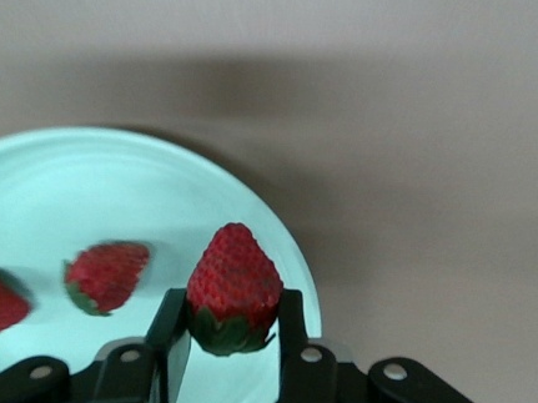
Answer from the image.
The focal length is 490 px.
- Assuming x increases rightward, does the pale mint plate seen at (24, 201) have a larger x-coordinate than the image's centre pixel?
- no
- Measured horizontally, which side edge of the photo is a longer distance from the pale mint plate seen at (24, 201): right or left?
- right
